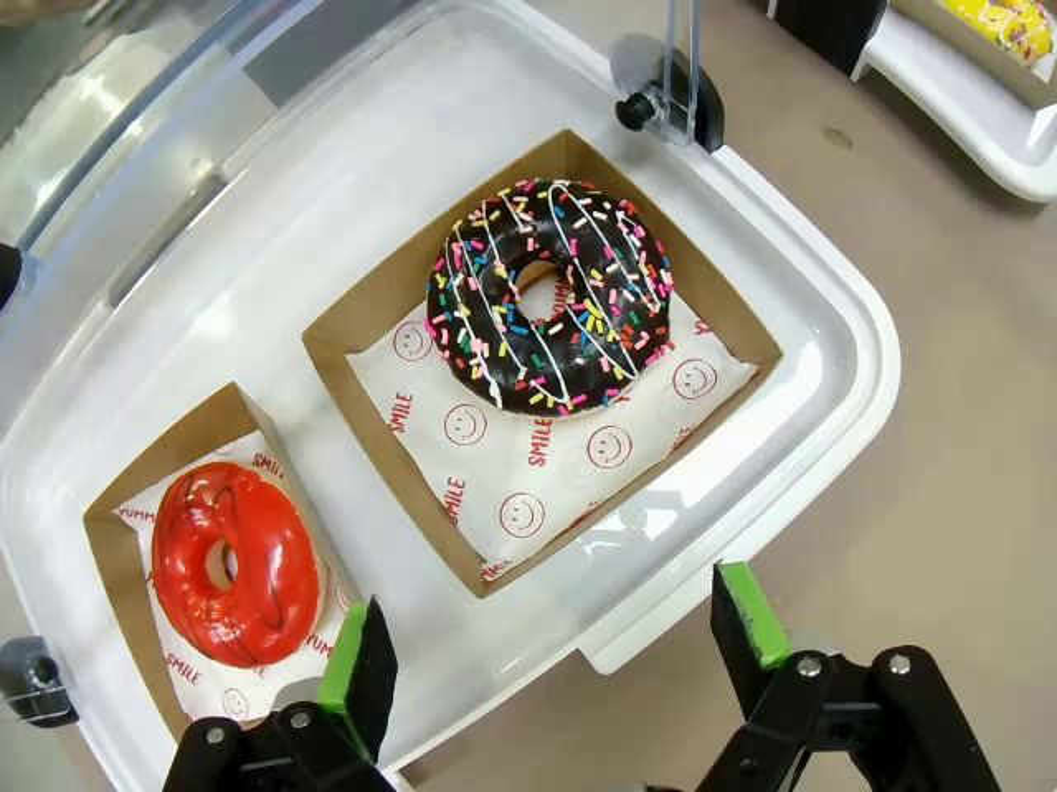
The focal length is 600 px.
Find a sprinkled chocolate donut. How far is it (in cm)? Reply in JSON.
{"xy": [567, 363], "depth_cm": 21.0}
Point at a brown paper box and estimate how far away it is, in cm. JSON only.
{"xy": [380, 301], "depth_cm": 24.2}
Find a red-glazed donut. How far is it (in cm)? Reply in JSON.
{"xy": [248, 626], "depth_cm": 21.3}
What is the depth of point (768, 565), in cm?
22.7
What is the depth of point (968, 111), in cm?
22.3
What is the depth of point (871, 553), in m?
0.220
